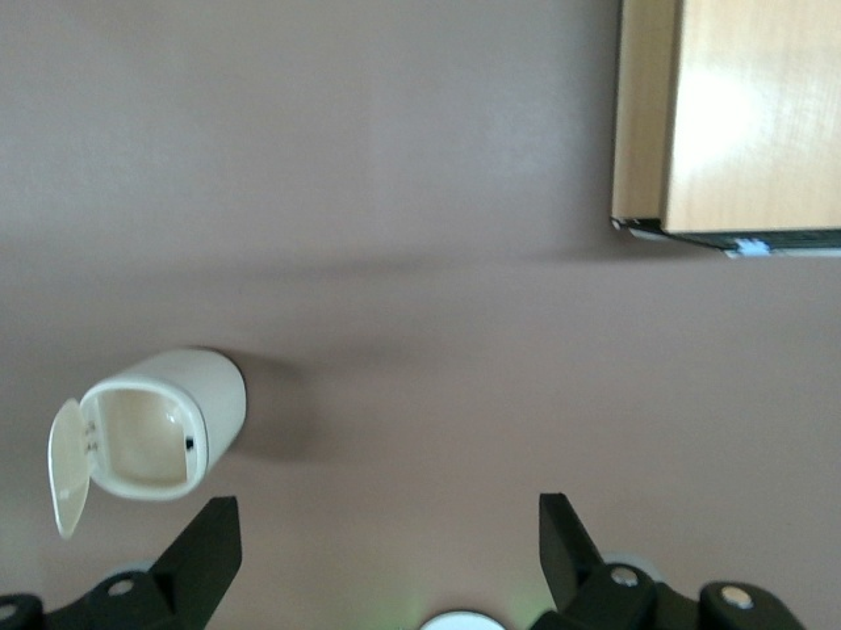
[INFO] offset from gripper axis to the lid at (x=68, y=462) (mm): 320 to the left / 120 down
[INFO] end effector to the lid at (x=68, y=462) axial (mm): 291
